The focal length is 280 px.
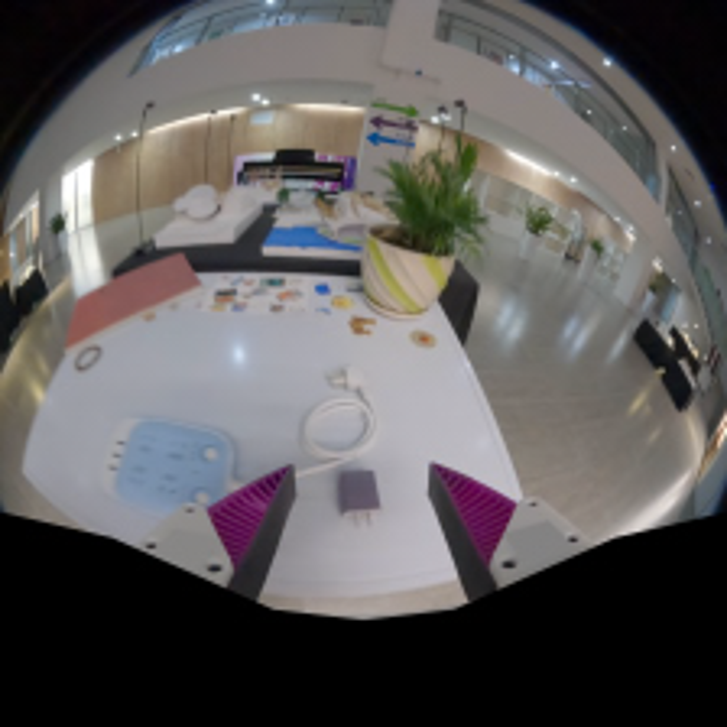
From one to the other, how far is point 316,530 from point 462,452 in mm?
212

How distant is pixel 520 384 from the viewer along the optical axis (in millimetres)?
1773

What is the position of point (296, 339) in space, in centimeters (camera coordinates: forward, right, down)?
(46.6, -11.1, -3.9)

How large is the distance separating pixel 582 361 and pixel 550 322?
0.628 meters

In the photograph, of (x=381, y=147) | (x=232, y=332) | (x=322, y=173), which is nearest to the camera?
(x=232, y=332)

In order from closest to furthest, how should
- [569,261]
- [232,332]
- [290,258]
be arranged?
[232,332] < [290,258] < [569,261]

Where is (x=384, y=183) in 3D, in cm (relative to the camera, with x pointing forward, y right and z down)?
(300.6, 26.0, -221.5)

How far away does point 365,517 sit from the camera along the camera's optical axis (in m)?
0.269

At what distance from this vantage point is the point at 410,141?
2.622m

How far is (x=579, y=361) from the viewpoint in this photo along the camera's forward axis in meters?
2.155

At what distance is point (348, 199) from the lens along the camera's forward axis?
1134mm

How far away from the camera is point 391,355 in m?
0.473

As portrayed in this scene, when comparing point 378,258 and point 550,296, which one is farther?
point 550,296

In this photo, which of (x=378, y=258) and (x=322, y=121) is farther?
(x=322, y=121)

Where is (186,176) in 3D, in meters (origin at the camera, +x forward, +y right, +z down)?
(3.977, -3.665, -3.841)

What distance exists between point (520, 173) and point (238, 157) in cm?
580.9

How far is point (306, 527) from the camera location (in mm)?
250

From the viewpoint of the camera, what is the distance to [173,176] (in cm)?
386.9

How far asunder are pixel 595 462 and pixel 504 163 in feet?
18.870

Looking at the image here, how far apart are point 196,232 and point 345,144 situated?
16.473 feet

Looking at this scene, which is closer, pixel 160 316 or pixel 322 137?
pixel 160 316

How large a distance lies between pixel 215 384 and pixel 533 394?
195.3cm

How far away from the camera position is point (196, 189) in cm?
79.2
